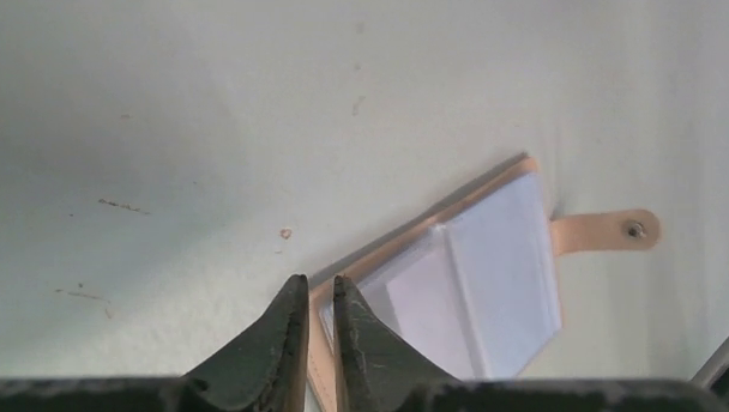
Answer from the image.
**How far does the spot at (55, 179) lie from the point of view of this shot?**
13.8 centimetres.

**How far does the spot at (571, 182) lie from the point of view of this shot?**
29.7 centimetres.

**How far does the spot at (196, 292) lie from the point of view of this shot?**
16.5 centimetres.

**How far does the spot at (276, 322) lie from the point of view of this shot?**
10.2 centimetres.

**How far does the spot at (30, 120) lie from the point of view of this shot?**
13.3 centimetres.

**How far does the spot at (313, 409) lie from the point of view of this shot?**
19.5 centimetres.

